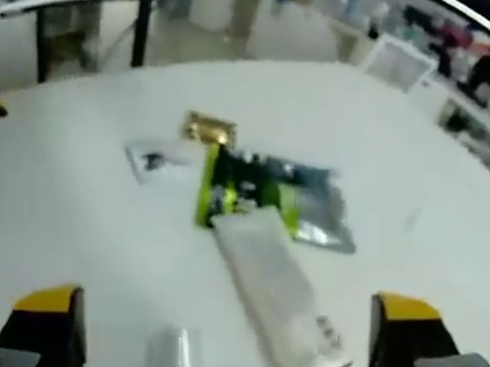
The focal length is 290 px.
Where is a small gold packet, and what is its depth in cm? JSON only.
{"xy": [205, 128], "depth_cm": 34.8}
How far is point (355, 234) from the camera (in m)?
0.272
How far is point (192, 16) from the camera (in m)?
3.493
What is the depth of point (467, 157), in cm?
60.2
